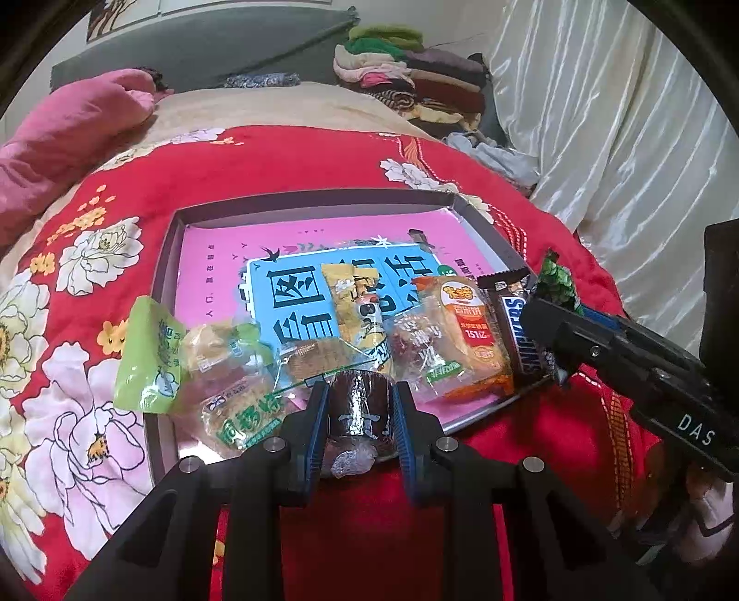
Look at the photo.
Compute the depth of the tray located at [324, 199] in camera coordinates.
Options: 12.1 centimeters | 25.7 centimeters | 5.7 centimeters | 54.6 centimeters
25.7 centimeters
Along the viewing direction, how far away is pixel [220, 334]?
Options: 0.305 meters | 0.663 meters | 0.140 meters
0.140 meters
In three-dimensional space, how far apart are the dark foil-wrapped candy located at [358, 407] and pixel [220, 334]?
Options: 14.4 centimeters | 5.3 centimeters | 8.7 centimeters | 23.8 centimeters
8.7 centimeters
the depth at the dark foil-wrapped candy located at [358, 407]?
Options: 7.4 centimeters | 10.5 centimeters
10.5 centimeters
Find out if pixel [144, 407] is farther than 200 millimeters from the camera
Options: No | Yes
No
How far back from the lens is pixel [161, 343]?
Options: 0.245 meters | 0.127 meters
0.127 meters
